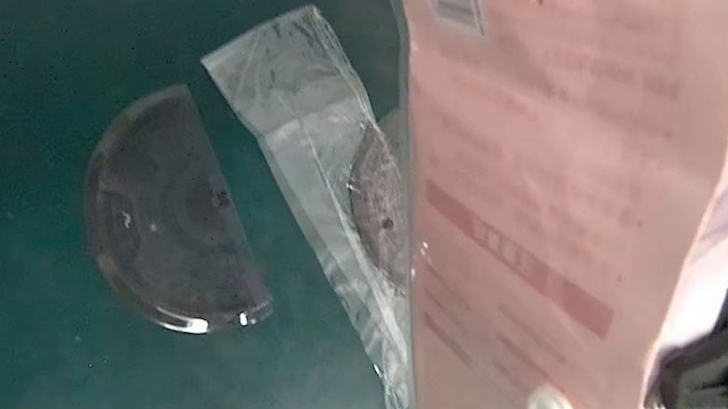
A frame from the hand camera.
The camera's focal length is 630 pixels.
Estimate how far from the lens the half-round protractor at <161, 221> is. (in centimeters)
The camera is 24.7 cm from the half-round protractor at <161, 221>.

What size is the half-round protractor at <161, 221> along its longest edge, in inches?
Around 3.4 in, longest side.

